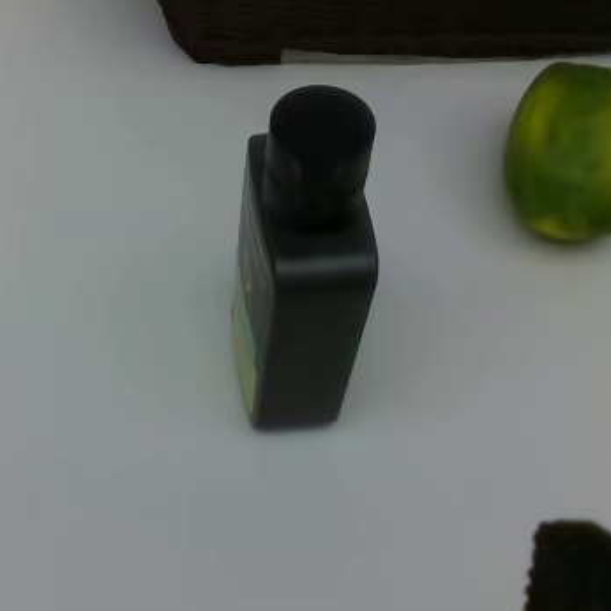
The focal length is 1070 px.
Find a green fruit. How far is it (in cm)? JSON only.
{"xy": [588, 126], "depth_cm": 43.5}
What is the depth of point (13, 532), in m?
0.386
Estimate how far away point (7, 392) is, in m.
0.420
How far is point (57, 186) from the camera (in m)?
0.485
